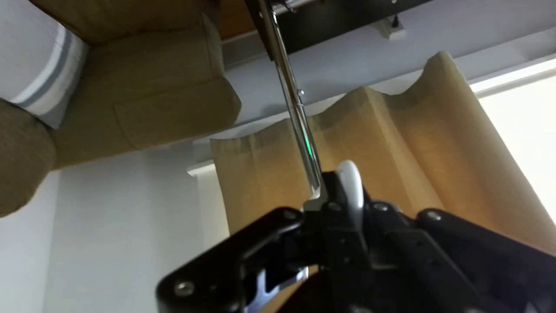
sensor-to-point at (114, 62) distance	1.010 m.
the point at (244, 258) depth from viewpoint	0.096 m.
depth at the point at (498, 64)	1.226 m.
